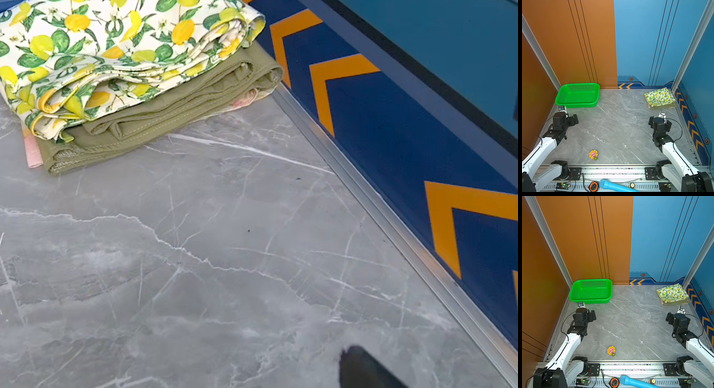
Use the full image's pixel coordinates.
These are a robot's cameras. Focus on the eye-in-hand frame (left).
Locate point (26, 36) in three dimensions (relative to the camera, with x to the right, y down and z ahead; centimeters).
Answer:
(-21.1, -13.6, 28.1)

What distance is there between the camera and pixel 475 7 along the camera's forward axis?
29.2cm

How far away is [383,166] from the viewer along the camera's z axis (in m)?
0.398

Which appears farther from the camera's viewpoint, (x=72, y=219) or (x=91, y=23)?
(x=91, y=23)

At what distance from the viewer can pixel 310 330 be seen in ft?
0.862

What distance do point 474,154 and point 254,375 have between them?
226mm

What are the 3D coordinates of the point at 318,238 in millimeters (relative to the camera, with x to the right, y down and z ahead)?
(40, 31, 304)

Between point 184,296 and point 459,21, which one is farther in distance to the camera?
point 459,21

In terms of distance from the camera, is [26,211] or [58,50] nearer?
[26,211]

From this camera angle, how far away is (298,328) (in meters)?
0.261

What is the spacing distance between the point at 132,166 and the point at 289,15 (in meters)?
0.266

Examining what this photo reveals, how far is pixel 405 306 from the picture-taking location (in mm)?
293

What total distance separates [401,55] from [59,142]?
11.62 inches

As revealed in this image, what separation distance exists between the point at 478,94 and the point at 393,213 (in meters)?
0.124

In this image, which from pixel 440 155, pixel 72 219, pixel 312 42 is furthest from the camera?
pixel 312 42

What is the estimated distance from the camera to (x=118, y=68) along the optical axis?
0.260 metres

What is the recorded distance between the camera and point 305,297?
274mm

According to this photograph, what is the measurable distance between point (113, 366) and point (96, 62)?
208mm

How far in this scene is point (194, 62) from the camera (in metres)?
0.300

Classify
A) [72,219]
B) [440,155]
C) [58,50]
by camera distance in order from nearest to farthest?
[72,219] < [58,50] < [440,155]

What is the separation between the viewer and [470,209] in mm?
343

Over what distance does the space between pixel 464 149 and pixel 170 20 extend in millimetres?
255

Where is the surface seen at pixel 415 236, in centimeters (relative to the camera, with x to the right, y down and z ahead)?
(13.3, 3.4, 38.7)
